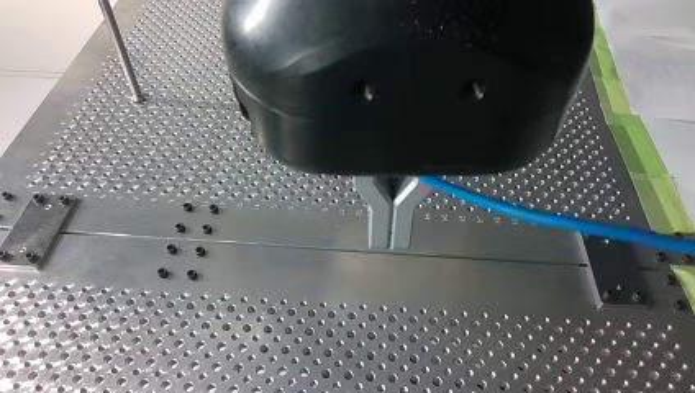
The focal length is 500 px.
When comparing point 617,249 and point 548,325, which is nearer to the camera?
point 548,325

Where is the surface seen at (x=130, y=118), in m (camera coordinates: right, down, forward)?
(-0.302, -0.127, 0.678)

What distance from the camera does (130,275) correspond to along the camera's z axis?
0.52 metres

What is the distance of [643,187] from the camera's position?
0.61 meters

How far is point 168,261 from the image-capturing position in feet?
1.73

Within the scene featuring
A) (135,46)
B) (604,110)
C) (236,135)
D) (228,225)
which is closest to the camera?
(228,225)

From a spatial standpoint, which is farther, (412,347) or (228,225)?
(228,225)

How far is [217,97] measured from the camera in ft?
2.34

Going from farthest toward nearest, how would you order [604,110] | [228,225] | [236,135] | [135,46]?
1. [135,46]
2. [604,110]
3. [236,135]
4. [228,225]

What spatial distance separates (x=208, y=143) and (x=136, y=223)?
147mm

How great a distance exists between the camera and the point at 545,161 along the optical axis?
64.0 centimetres

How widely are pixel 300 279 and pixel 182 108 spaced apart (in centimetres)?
33.1

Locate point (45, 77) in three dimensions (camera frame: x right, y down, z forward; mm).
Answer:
(-1135, -495, 1839)

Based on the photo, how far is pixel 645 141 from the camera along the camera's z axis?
668 millimetres

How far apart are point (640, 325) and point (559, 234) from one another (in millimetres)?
121

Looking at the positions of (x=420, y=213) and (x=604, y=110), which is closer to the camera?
(x=420, y=213)

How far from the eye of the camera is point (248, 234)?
1.816 feet

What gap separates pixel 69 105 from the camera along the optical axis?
0.69 m

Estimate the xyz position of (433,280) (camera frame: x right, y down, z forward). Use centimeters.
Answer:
(8.4, 7.2, 52.0)

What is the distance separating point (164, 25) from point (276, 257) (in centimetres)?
52.4

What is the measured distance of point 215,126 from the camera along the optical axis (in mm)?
671

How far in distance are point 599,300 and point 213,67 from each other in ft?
2.00

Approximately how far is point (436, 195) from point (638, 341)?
0.837 ft
